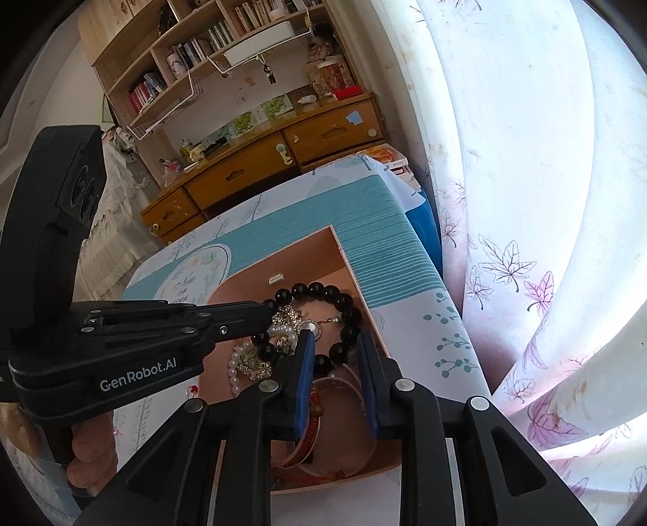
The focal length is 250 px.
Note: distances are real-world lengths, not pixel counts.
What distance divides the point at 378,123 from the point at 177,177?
1051 mm

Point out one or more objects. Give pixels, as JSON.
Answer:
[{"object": "bead bracelet", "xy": [324, 289]}]

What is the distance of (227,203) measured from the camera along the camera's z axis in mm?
972

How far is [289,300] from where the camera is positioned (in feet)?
0.704

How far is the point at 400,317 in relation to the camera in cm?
18.0

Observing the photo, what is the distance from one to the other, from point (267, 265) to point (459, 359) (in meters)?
0.169

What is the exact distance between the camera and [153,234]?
3.447 ft

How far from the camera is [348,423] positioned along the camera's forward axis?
0.135m

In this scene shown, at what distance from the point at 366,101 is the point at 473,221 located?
2.127ft

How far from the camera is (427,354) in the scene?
153mm

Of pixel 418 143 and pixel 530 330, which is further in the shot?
pixel 418 143

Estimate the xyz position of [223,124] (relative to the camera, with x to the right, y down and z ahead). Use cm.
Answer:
(-66.5, -91.3, 116.1)

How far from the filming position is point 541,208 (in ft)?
0.636

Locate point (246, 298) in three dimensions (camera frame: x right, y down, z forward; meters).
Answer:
(-0.083, 0.020, 0.222)

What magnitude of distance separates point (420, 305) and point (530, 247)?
20.7cm

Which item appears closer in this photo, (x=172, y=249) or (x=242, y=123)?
(x=172, y=249)

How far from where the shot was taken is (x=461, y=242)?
0.523 m

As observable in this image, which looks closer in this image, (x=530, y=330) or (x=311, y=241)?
(x=311, y=241)
